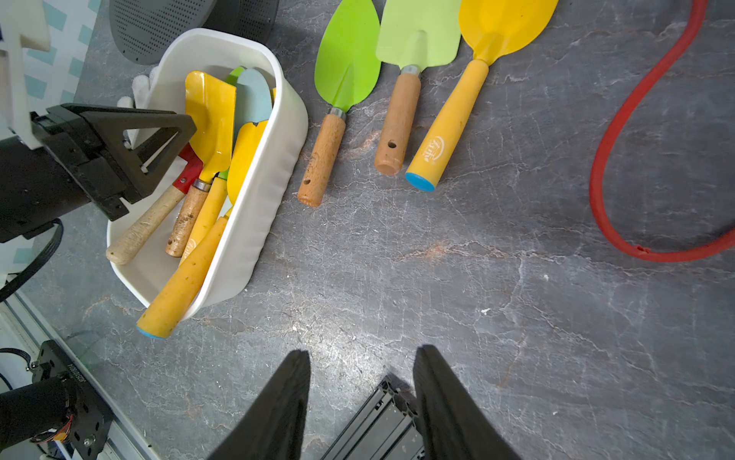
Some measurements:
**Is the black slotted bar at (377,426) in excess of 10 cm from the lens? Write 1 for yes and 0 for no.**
1

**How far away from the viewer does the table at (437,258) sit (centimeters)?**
21.5 cm

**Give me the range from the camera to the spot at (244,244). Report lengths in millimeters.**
243 mm

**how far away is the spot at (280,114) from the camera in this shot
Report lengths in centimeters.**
21.8 cm

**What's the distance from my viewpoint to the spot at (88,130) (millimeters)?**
190 mm

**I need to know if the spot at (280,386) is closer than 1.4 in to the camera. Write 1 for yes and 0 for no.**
0

